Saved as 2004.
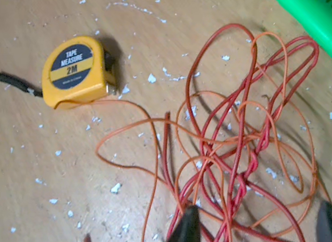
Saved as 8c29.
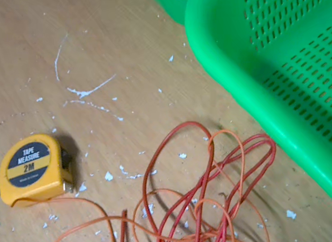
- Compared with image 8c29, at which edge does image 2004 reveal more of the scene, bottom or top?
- bottom
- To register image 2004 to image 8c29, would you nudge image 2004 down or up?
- down
